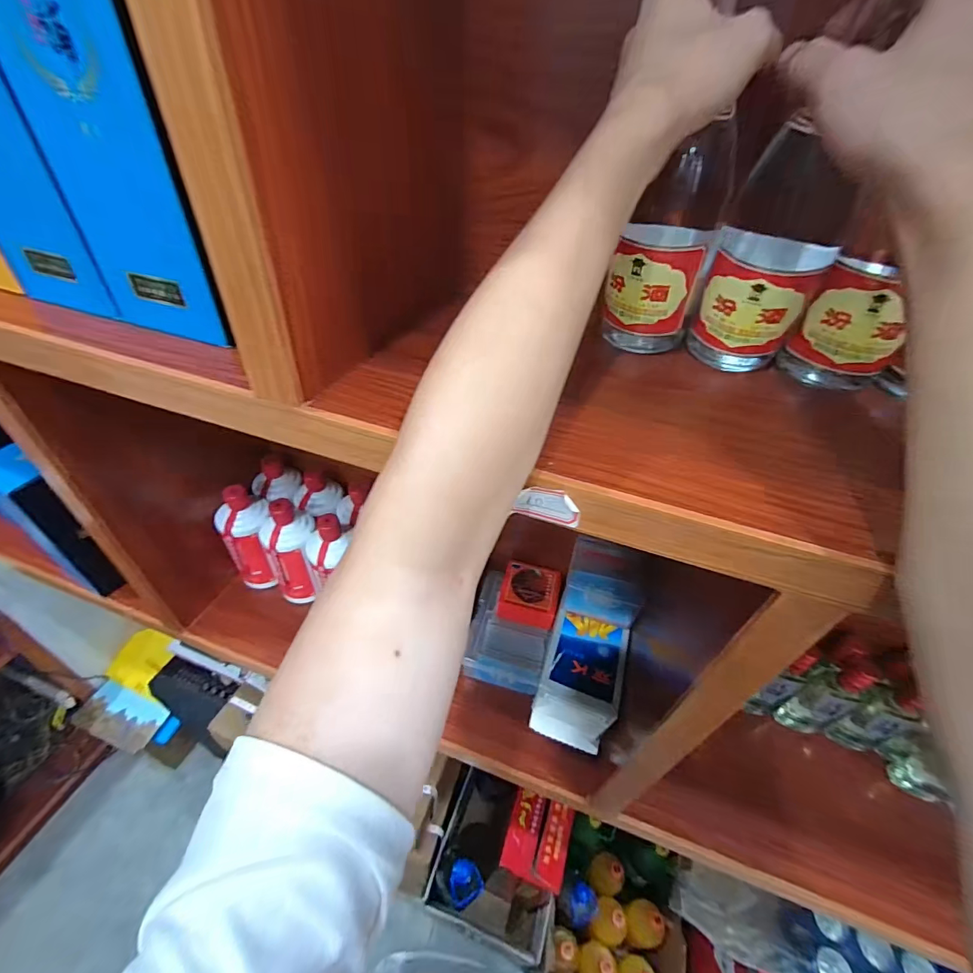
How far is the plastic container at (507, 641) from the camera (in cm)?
67.3
